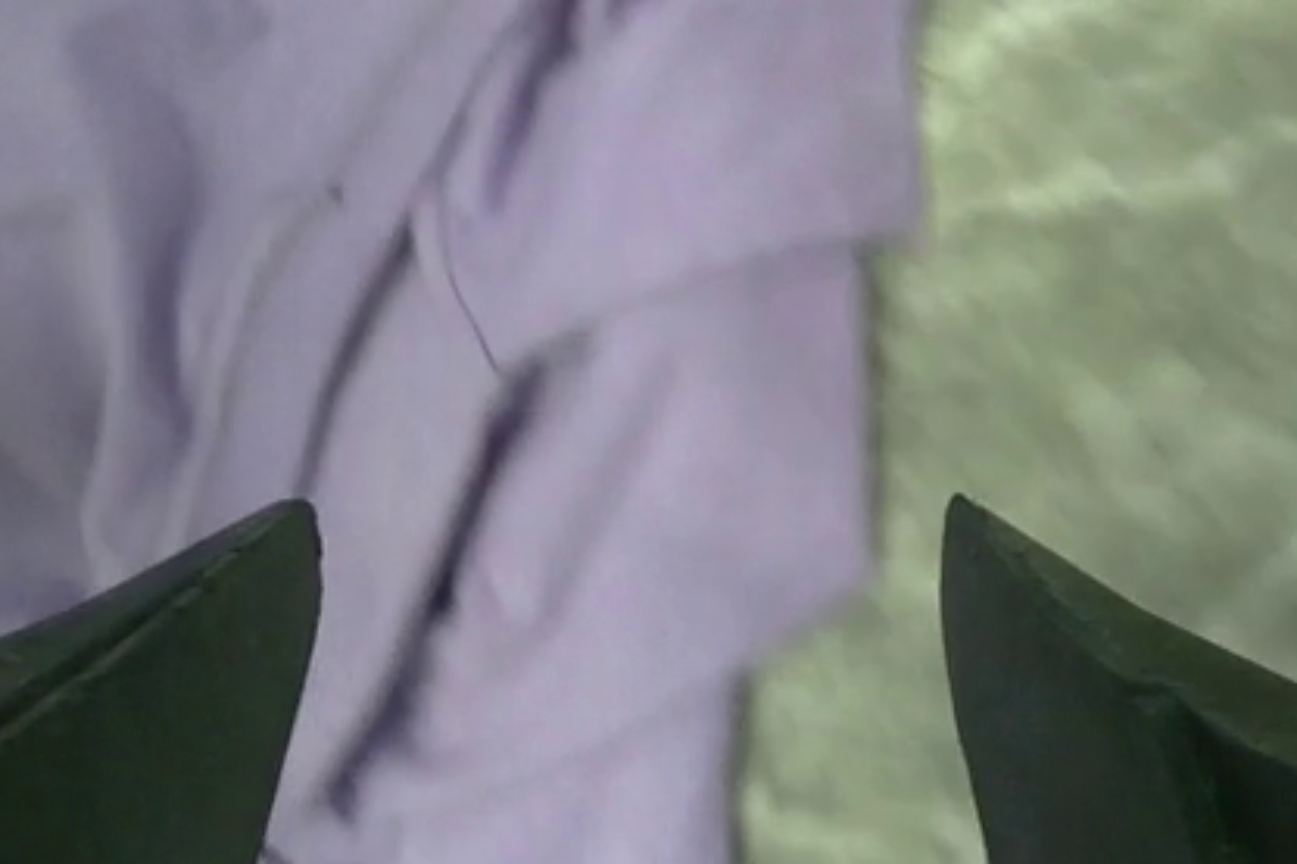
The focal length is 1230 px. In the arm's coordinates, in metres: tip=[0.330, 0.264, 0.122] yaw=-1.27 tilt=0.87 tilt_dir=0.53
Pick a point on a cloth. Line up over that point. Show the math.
Cloth: at (369, 104)
Going straight down, the gripper lands at: (779, 453)
Offset right in the picture ≈ -0.090 m
Offset up in the picture ≈ 0.074 m
Picture right, in the arm's axes = (cos(yaw), sin(yaw)) = (cos(-1.27), sin(-1.27)) = (0.296, -0.955)
Picture up, in the arm's axes = (-sin(yaw), cos(yaw)) = (0.955, 0.296)
Move = offset right × picture right + offset up × picture up = -0.090 × (0.296, -0.955) + 0.074 × (0.955, 0.296) = (0.044, 0.108) m
Target = tip + move = (0.330, 0.264) + (0.044, 0.108) = (0.374, 0.372) m
Distance to move = √(0.044² + 0.108²) = 0.117 m
Lined up already (within 0.02 m)? 0.117 ≥ 0.02, so no
